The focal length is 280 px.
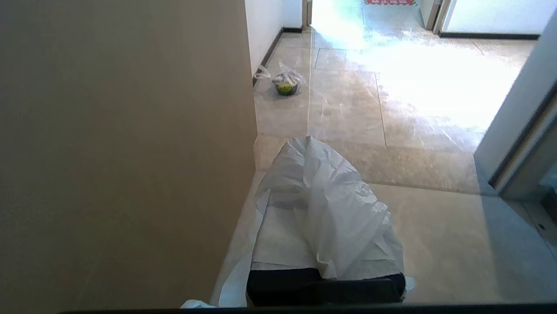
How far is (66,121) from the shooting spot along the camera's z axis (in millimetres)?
306

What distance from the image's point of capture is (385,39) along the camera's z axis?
239.1 centimetres

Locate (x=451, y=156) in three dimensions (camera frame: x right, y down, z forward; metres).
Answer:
(0.752, -0.021, 1.231)

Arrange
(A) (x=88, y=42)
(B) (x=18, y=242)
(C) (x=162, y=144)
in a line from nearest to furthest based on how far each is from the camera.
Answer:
(B) (x=18, y=242) < (A) (x=88, y=42) < (C) (x=162, y=144)

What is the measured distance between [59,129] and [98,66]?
94mm

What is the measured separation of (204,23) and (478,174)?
1166 mm

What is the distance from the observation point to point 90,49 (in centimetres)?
32.8

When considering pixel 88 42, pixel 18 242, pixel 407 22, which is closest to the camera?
pixel 18 242

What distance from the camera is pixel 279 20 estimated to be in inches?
94.07

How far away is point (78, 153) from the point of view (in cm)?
32.5

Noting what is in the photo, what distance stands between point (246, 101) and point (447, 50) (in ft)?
6.43

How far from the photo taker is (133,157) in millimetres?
423

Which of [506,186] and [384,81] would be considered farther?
[384,81]

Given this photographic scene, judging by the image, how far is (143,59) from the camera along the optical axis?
0.42 m

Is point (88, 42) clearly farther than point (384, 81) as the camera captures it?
No

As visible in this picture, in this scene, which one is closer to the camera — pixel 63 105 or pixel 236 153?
pixel 63 105

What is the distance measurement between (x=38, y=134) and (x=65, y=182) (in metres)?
0.06

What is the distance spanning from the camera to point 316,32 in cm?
256.1

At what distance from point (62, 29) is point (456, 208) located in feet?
3.84

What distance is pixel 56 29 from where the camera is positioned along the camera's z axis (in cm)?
28.5

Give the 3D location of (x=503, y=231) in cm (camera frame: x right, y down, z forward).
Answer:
(75.0, 23.5, 93.9)

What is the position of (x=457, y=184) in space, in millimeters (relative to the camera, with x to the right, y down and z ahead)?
(701, 92, 1104)

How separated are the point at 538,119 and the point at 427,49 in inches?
60.70
